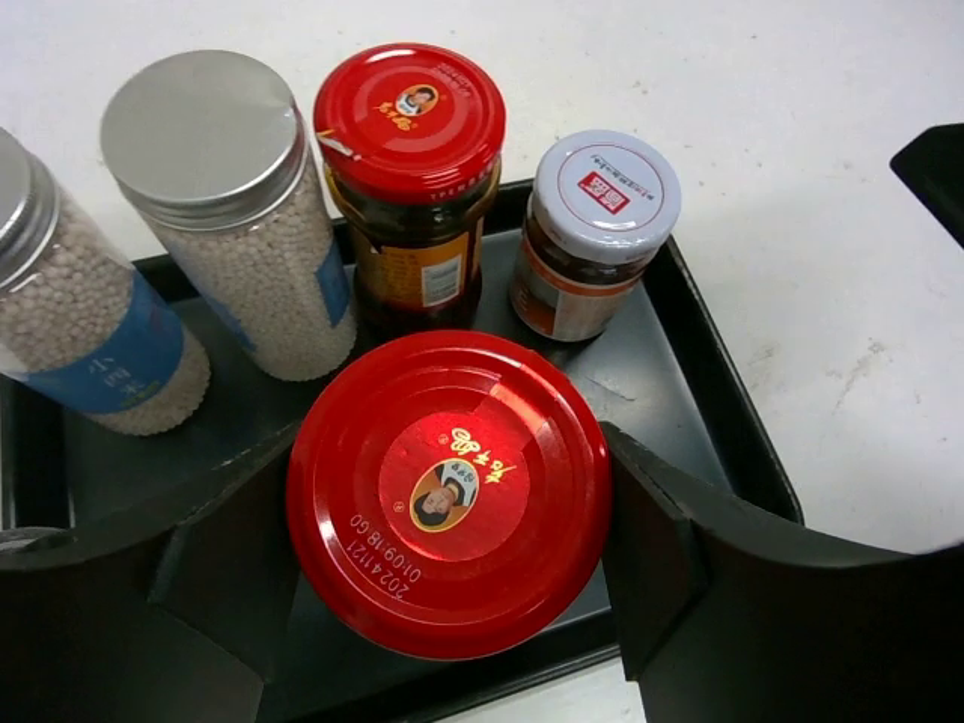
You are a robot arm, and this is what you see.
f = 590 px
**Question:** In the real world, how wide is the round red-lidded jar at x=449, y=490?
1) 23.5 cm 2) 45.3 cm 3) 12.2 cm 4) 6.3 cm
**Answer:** 4

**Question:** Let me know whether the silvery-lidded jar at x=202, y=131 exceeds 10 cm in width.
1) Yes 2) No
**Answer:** 2

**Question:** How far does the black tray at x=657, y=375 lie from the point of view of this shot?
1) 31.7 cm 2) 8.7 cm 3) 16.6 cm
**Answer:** 1

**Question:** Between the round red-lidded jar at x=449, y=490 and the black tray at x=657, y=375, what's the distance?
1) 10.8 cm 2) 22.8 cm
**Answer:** 2

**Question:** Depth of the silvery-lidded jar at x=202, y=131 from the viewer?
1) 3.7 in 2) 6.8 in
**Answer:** 2

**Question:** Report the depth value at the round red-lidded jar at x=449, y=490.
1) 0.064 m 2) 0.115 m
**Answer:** 2

